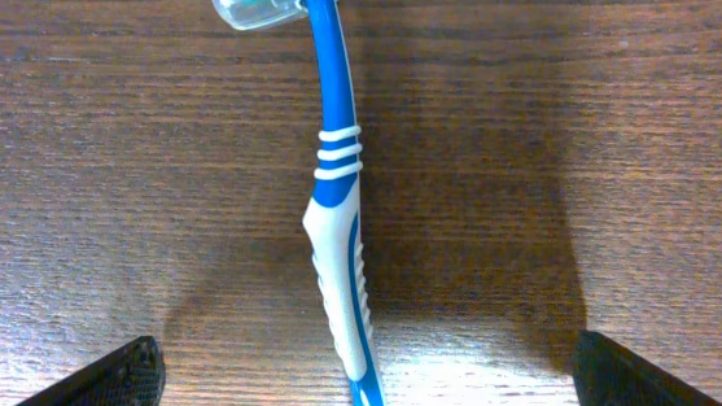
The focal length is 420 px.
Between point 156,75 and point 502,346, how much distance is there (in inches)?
3.84

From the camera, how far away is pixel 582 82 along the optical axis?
0.088 m

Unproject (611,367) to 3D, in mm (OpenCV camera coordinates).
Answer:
(49, 32, 81)

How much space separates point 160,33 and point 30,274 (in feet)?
0.204

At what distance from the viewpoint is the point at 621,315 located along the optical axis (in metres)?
0.096

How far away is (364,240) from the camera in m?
0.093

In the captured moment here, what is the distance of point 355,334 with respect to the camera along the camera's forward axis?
0.084m

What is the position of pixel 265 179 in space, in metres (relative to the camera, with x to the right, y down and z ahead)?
(-0.021, -0.005, 0.091)

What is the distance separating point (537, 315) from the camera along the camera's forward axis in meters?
0.096

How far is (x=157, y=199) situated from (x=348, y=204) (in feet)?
0.144

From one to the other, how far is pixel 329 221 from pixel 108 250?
5.3 centimetres

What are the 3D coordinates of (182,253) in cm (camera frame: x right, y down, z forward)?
(-4.0, 1.1, 9.4)

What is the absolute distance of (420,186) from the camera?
3.59 inches

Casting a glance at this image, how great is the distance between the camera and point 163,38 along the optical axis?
0.284 ft

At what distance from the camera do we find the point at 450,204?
0.092 metres

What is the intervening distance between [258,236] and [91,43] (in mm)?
53

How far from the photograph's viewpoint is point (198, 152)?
3.56 inches
